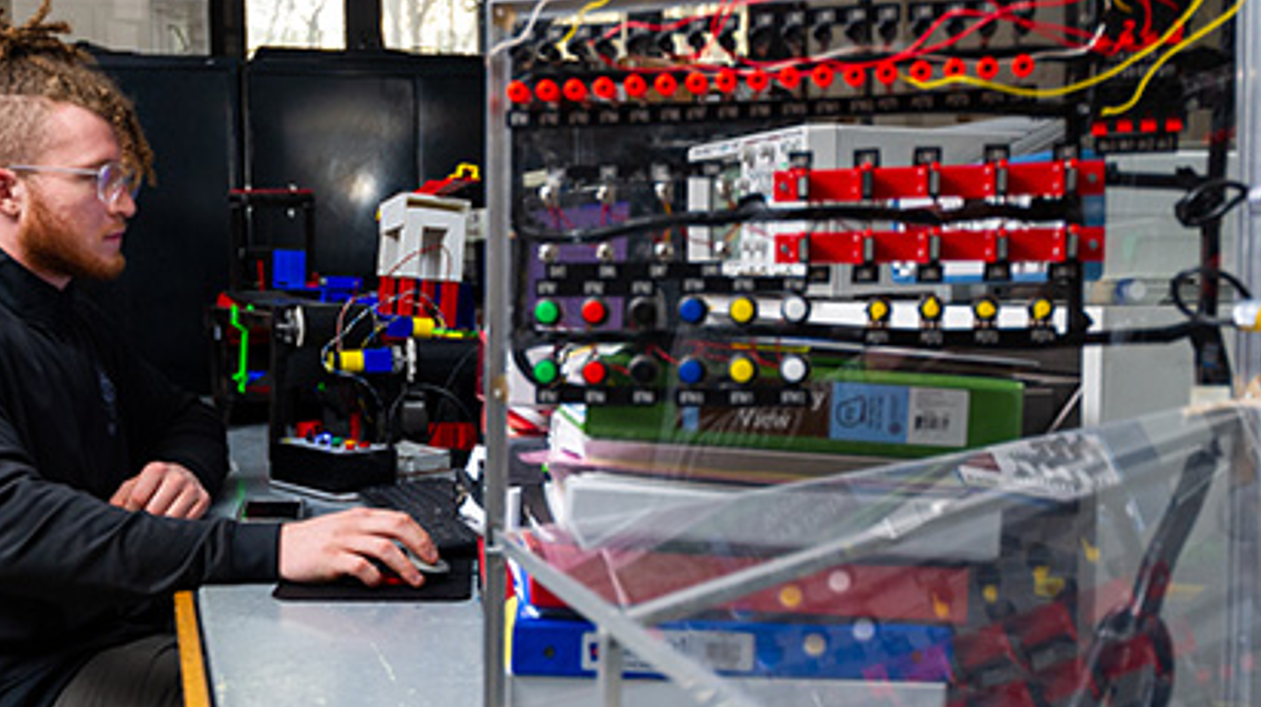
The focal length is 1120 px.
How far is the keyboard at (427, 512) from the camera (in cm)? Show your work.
Opposite edges: (370, 487), (474, 555)
Physical span: about 17.7 cm
Apparent span = sqrt((474 - 370)^2 + (555 - 487)^2) = 124 px
Depth = focal length * physical span / apparent span = 1120 * 17.7 / 124 = 159.9 cm
